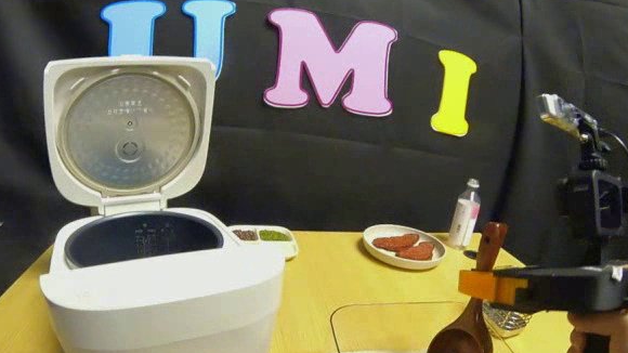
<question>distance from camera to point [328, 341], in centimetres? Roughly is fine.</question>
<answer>44cm.</answer>
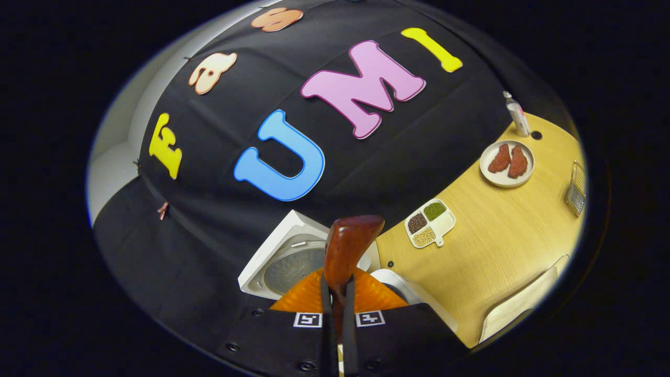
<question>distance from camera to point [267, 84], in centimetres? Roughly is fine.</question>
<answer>44cm.</answer>
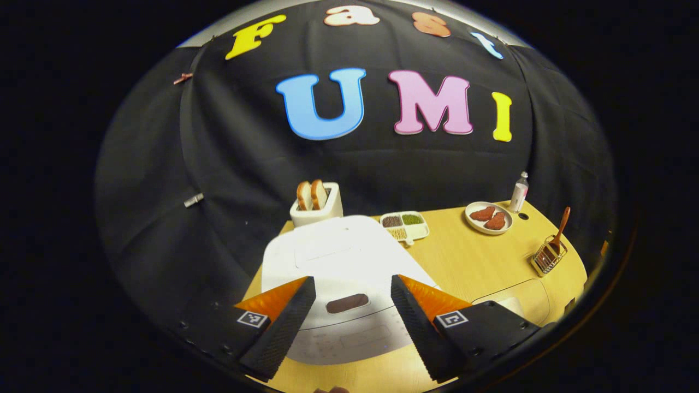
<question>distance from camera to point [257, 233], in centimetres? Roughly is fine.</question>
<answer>77cm.</answer>
